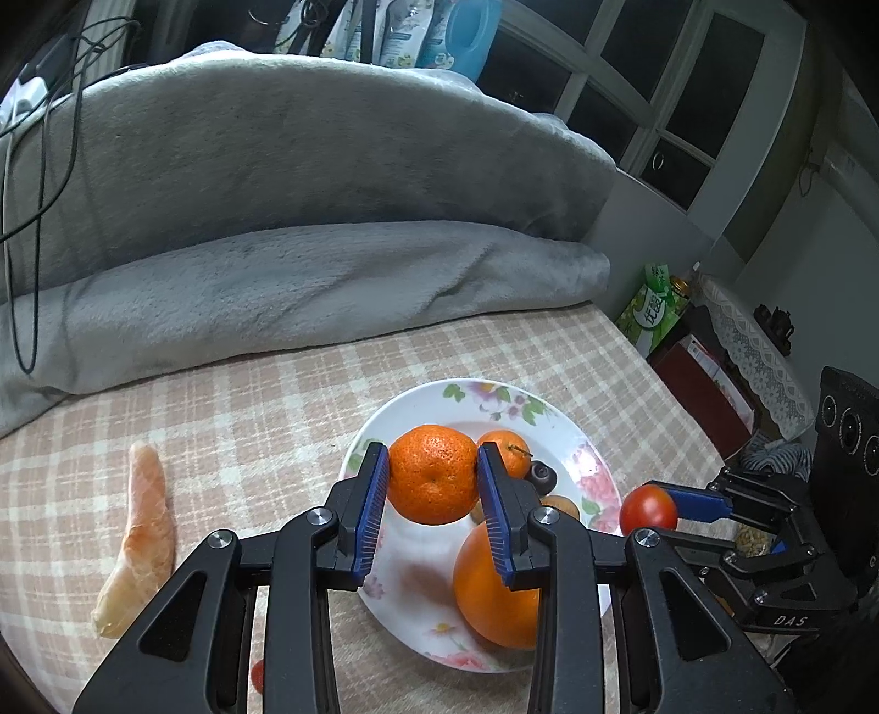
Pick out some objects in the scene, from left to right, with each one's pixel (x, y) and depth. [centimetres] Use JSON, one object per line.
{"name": "gray plush blanket", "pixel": [221, 205], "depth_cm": 17.6}
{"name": "white floral plate", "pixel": [407, 588], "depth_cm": 13.7}
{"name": "large orange fruit", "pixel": [432, 481], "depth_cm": 11.5}
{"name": "large orange fruit", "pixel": [505, 617], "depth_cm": 10.5}
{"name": "large orange fruit", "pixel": [516, 455], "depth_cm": 18.9}
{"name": "dark purple fruit", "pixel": [544, 478], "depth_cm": 19.5}
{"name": "brown round fruit", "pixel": [564, 504], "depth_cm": 18.3}
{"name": "green plastic package", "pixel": [652, 313], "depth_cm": 63.0}

